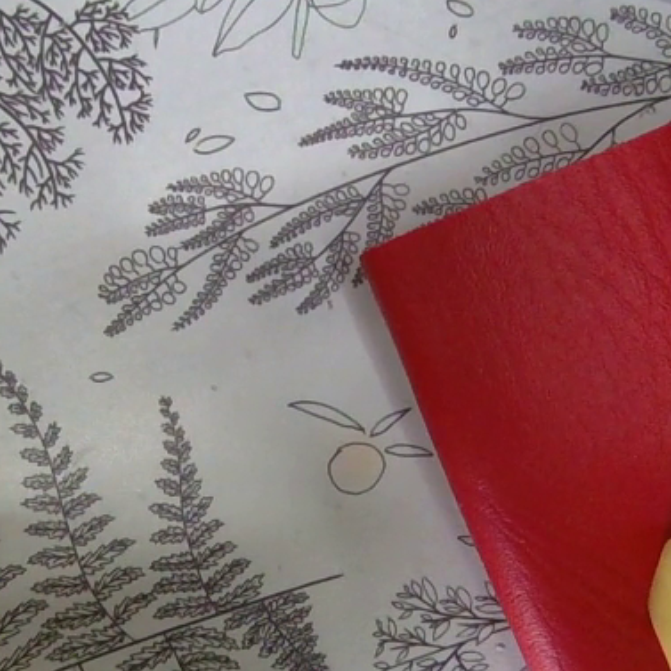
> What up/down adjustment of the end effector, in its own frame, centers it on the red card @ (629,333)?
Up: 3.0 centimetres
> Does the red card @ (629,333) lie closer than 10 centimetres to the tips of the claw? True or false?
True
